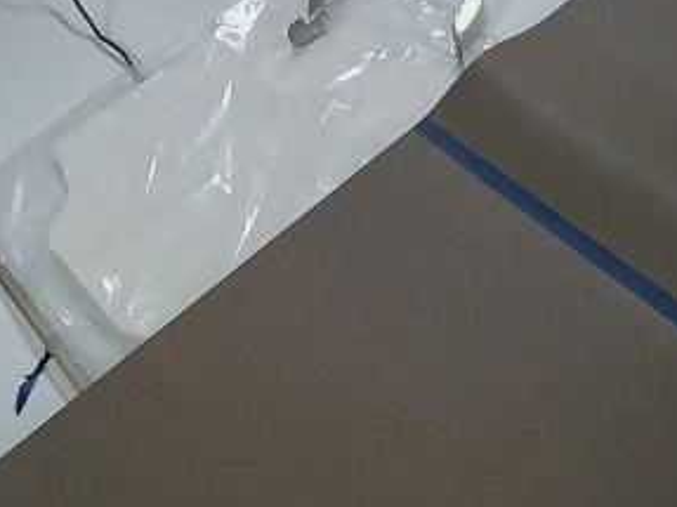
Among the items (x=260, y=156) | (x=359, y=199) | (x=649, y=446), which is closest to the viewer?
(x=649, y=446)

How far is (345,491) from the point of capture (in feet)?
1.623

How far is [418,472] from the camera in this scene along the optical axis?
1.613ft

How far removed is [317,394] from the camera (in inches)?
20.70

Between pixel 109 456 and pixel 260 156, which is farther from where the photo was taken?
pixel 260 156

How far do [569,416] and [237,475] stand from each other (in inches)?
6.14

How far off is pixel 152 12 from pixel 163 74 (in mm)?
74

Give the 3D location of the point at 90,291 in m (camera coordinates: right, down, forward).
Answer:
(-0.162, 0.025, 0.718)

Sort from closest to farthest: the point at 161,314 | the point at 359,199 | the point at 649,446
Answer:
the point at 649,446, the point at 359,199, the point at 161,314

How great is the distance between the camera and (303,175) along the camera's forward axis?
2.418 feet

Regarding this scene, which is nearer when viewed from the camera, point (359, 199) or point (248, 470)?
point (248, 470)

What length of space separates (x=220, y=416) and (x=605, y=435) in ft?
0.596

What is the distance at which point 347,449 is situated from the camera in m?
0.506

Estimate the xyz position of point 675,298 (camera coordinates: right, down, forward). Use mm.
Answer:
(157, 21, 511)

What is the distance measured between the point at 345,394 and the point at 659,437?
14.4 cm

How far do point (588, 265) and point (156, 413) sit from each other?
0.223m

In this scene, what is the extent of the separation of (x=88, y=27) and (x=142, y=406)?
1.426 ft

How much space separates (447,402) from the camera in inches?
20.00

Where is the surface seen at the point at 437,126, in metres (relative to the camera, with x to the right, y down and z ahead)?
(0.054, -0.069, 0.600)

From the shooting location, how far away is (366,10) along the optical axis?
81.4 centimetres

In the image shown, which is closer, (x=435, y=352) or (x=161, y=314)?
(x=435, y=352)

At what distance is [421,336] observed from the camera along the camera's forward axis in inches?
20.90

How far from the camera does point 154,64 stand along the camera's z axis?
2.739 ft
